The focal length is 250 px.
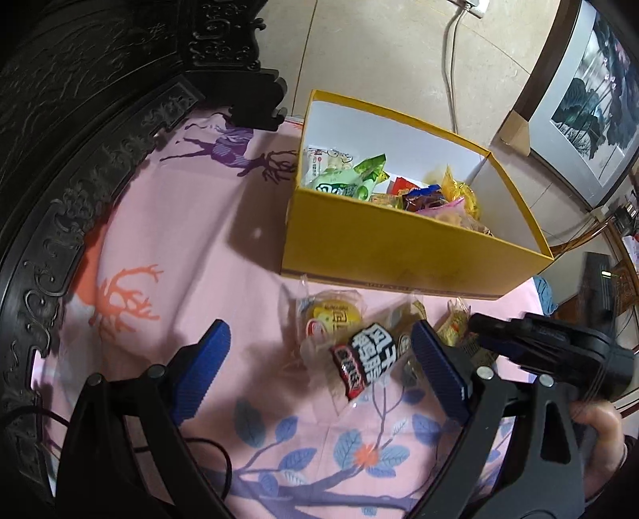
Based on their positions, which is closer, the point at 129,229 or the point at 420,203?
the point at 129,229

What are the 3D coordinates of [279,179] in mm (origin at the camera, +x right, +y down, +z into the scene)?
(-57, -108, 337)

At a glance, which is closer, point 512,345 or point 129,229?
point 512,345

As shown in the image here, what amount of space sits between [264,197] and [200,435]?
279 mm

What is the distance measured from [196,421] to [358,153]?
1.347 ft

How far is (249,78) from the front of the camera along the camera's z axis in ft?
1.067

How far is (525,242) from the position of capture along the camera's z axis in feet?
0.838

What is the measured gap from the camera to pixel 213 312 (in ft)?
0.692

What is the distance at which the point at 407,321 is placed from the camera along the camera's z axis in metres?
0.221

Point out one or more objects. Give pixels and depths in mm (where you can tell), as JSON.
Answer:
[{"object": "cable", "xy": [451, 60]}, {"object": "clear-wrapped yellow pastry", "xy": [331, 319]}, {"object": "black-and-white packet", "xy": [368, 359], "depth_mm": 157}, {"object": "yellow cardboard box", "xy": [399, 248], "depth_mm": 199}]

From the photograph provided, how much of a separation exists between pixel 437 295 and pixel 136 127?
0.448 metres

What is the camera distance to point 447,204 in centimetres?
28.6

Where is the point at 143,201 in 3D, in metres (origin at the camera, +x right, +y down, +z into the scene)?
(-0.231, -0.069, 0.258)

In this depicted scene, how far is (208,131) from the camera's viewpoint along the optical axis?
367 mm

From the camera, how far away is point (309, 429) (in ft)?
0.569

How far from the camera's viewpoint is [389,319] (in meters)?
0.228

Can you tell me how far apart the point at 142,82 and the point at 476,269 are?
1.611ft

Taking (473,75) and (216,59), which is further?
(473,75)
